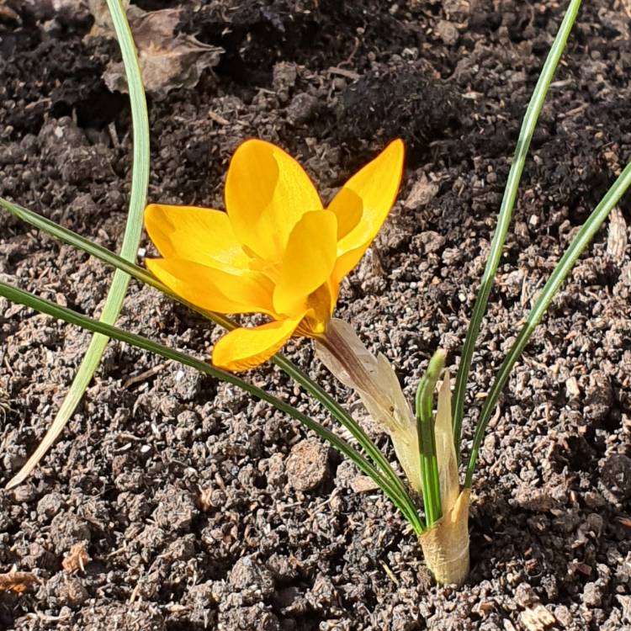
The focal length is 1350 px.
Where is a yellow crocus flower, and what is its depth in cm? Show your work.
Location: (271, 246)
Edges: (182, 296), (402, 170)
Size in the image = sqrt((402 - 182)^2 + (296 - 170)^2) = 254 px
Physical size: about 4.6 cm
Depth = focal length * physical size / size in the image = 1350 * 4.6 / 254 = 24.4 cm
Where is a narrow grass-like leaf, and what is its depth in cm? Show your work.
Location: (428, 438)
Edges: (430, 527), (432, 356)
Size in the image = sqrt((432 - 430)^2 + (527 - 356)^2) = 171 px
Physical size: about 3.1 cm
Depth = focal length * physical size / size in the image = 1350 * 3.1 / 171 = 24.5 cm
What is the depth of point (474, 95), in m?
0.39
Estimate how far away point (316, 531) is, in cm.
30.5
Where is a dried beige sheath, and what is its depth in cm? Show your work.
Location: (374, 392)
Edges: (329, 323), (420, 491)
Size in the image = sqrt((420 - 329)^2 + (491 - 323)^2) = 191 px
Physical size: about 3.7 cm
Depth = focal length * physical size / size in the image = 1350 * 3.7 / 191 = 26.2 cm
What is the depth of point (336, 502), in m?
0.31
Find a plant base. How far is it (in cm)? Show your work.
Location: (449, 543)
Edges: (442, 583), (464, 489)
Size in the image = sqrt((464 - 442)^2 + (583 - 489)^2) = 97 px
Physical size: about 2.0 cm
Depth = focal length * physical size / size in the image = 1350 * 2.0 / 97 = 27.8 cm
